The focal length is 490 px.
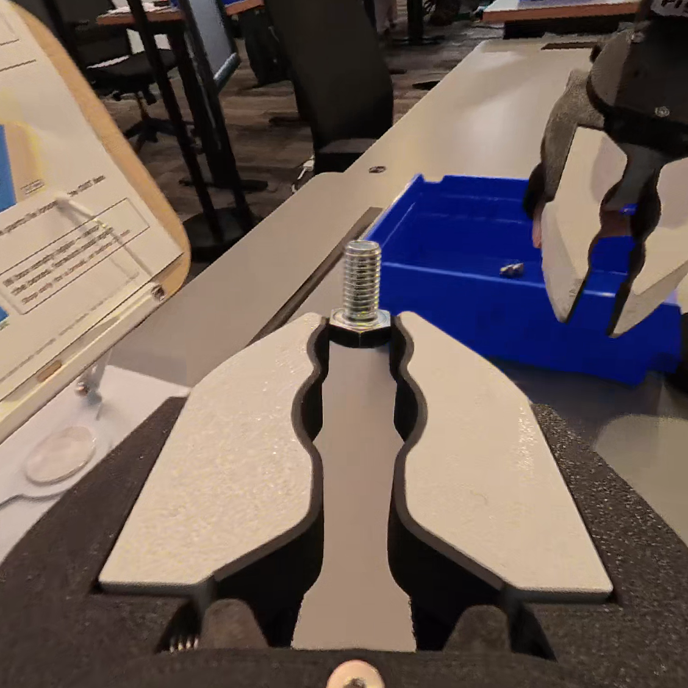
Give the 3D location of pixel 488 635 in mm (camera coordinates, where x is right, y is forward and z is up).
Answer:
(17, 57, -34)

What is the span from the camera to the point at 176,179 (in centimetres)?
295.9

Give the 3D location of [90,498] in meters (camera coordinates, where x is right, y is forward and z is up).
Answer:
(-0.038, 0.075, -0.023)

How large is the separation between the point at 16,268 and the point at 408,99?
12.439 ft

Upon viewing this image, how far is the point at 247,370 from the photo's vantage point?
104 mm

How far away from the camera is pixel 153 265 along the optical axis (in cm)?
41.2

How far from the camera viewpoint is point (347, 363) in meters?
0.514

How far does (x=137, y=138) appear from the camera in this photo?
332.4cm

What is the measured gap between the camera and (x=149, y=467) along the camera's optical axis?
0.080m

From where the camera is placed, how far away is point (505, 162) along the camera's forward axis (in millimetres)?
925

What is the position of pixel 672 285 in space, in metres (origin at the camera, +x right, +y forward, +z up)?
(0.147, 0.214, 0.026)

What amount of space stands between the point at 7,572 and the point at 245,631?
3.3 cm

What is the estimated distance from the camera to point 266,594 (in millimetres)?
70

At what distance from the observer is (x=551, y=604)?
0.200 feet

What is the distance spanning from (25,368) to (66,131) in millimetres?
178
